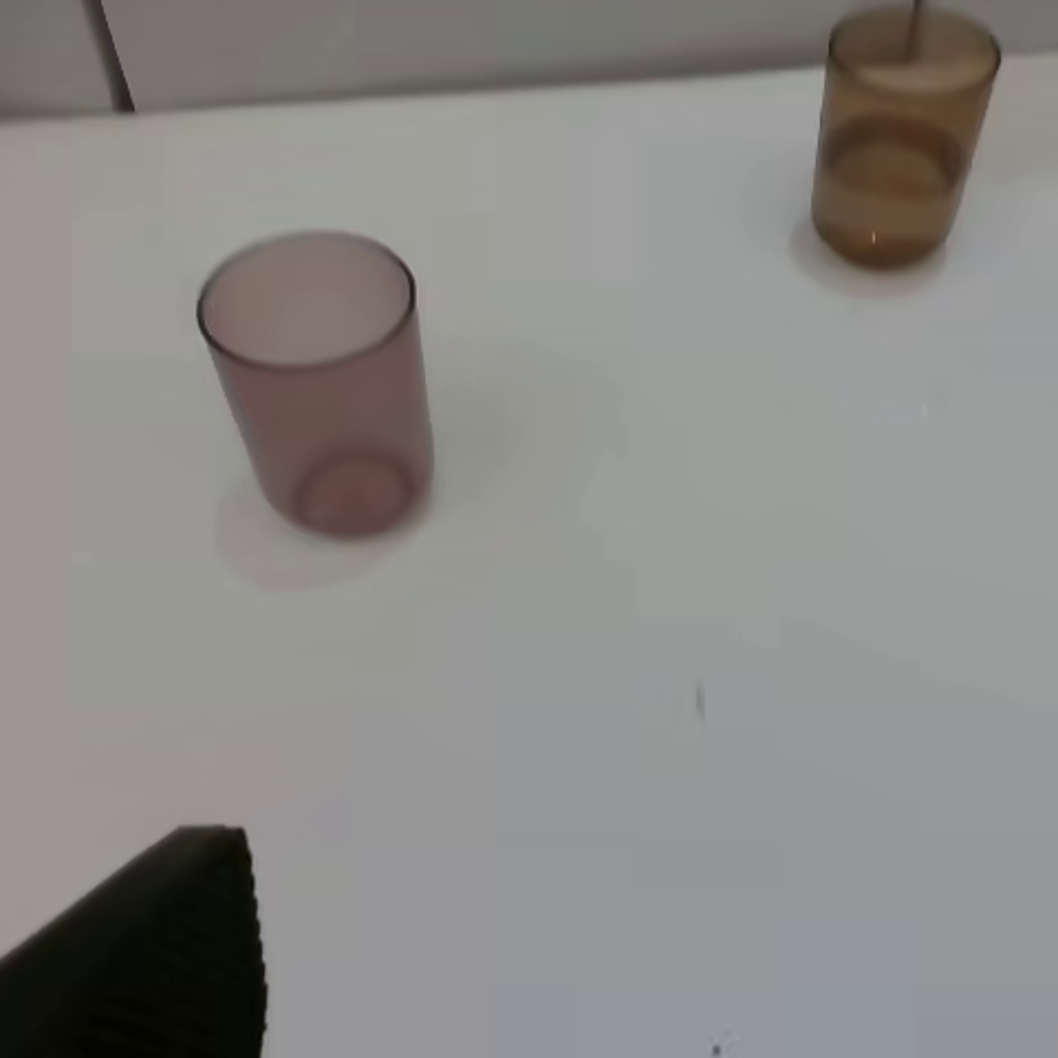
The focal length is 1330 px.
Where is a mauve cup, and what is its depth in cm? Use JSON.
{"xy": [318, 382], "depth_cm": 40.8}
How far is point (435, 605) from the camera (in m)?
0.462
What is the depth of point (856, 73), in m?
0.505
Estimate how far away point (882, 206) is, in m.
0.544
